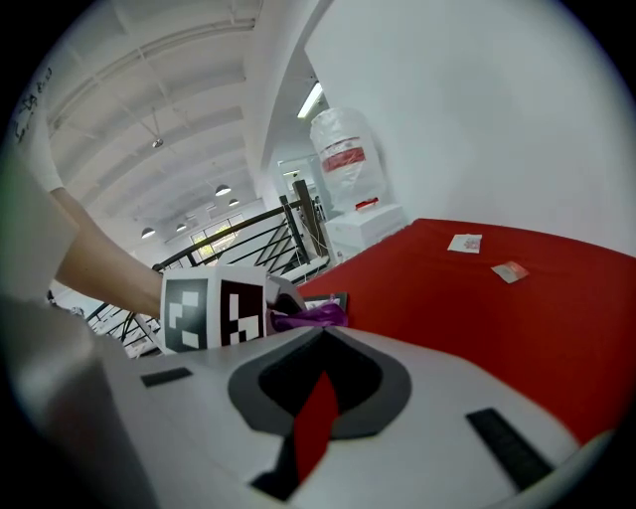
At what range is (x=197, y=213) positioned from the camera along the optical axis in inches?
168.67

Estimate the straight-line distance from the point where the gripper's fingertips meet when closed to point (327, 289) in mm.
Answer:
283

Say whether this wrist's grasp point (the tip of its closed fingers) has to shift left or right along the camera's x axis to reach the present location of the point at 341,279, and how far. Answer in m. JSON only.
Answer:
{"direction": "right", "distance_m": 0.062}

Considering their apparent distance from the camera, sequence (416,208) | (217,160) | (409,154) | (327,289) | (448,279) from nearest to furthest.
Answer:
(448,279) → (327,289) → (409,154) → (416,208) → (217,160)

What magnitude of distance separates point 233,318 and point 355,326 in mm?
225

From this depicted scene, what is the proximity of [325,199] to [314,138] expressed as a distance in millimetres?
4531

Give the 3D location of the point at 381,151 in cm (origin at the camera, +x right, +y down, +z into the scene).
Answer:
(29.4, -49.5, 62.8)

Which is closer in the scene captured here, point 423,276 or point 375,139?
point 423,276

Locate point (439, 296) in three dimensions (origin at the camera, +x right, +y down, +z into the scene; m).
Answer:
(0.224, 0.084, 0.234)

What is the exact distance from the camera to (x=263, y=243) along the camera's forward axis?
2521mm

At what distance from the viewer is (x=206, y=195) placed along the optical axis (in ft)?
13.820

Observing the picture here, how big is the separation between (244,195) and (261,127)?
326.5cm

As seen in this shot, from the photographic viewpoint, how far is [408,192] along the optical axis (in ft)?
2.010

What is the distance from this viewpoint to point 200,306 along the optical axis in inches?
2.79

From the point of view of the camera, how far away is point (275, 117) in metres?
1.542

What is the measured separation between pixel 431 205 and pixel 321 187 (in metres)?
4.669

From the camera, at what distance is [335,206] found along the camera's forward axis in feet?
2.270

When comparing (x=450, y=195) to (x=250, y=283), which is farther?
(x=450, y=195)

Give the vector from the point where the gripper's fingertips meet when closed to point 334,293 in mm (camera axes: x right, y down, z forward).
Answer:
(38, 44, 235)

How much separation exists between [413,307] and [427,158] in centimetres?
58.2

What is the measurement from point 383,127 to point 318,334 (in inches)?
32.95

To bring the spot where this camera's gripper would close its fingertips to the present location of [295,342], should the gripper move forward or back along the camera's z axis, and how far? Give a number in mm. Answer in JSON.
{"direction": "back", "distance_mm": 27}

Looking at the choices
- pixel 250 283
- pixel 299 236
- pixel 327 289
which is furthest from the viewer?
pixel 299 236

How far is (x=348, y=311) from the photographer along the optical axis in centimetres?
29.1

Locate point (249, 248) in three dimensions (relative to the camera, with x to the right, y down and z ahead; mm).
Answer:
(-1252, -75, 2487)

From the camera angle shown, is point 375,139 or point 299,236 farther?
point 299,236

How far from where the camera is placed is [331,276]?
0.437m
